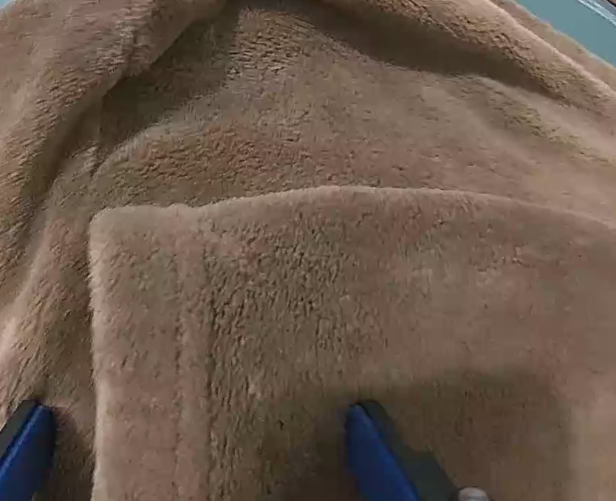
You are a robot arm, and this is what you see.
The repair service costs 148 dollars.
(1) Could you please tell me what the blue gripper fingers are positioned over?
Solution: Brown, fleecy fabric
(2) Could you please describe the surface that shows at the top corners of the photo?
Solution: A smooth blue-green surface shows at the top corners.
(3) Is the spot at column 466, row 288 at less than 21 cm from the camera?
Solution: Yes
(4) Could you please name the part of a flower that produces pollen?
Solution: The anther, part of the stamen
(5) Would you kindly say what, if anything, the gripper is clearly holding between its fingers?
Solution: Nothing that can be clearly seen
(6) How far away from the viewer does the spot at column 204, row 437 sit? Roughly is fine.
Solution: 9 cm
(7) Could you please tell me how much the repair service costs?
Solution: The repair service costs 148 dollars.
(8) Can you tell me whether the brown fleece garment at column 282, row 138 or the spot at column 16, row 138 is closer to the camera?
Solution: The spot at column 16, row 138
